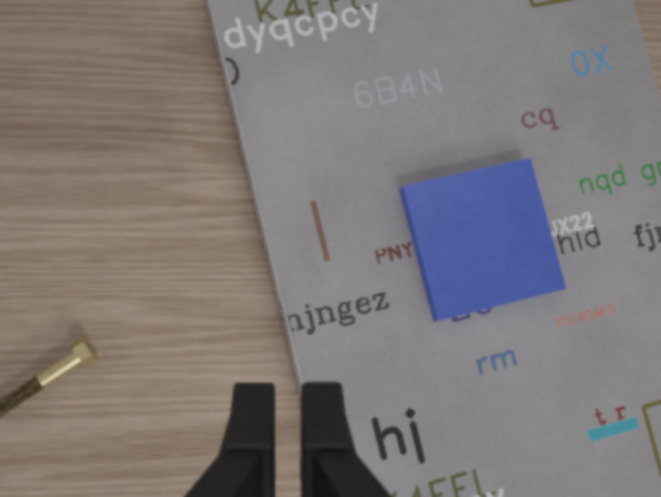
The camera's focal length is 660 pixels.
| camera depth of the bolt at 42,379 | 22.7 cm. |
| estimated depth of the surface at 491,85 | 26.7 cm. |
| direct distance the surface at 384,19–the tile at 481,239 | 9.4 cm. |
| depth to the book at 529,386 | 25.0 cm. |
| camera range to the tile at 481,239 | 25.0 cm. |
